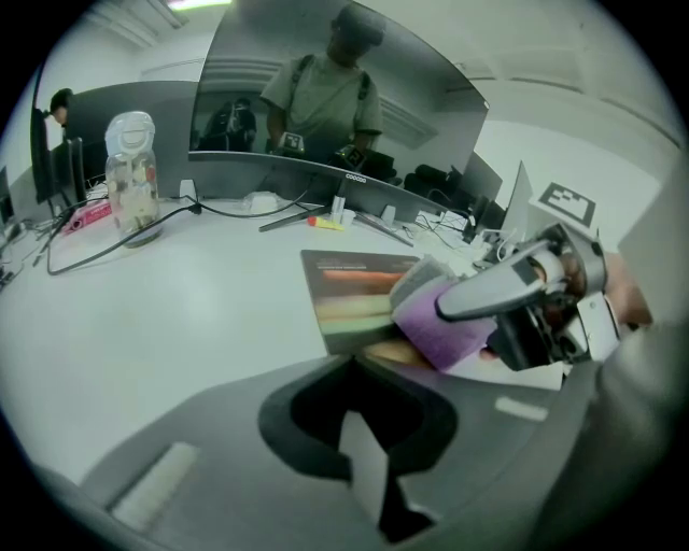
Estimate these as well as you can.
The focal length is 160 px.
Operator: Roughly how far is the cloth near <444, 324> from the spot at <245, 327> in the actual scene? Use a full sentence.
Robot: The real-world distance between the cloth near <444, 324> and the spot at <245, 327> is approximately 15.7 cm.
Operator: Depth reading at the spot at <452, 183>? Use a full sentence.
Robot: Judging by eye, the spot at <452, 183> is 37.6 cm from the camera.
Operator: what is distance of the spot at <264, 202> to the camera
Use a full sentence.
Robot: The camera sees the spot at <264, 202> at a depth of 29.3 cm.
